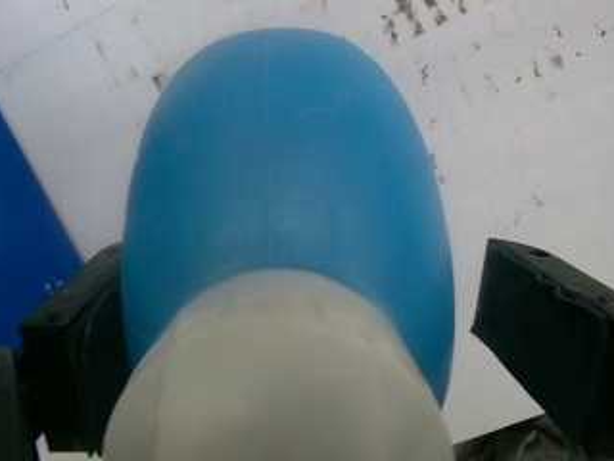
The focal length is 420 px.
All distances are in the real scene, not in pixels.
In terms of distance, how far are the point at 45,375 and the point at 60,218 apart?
0.184m

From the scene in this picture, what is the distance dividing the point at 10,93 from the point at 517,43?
0.838 feet

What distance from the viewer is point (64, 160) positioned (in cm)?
21.1

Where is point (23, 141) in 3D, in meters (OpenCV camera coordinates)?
(-0.150, -0.047, 0.208)

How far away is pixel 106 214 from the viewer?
0.218m

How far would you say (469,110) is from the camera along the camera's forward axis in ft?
0.699

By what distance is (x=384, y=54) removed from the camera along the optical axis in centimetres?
20.6

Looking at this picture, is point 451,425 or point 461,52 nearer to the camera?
point 461,52

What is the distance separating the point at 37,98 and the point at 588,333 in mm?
244

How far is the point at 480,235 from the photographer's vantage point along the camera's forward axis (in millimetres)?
227

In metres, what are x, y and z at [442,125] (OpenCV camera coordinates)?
(0.067, -0.053, 0.214)

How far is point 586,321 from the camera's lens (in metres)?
0.074

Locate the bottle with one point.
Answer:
(292, 193)

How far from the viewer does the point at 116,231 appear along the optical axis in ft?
0.723

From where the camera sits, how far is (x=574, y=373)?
7.7cm

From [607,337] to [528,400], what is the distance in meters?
0.212

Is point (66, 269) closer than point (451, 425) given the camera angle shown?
Yes

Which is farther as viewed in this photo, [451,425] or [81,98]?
[451,425]
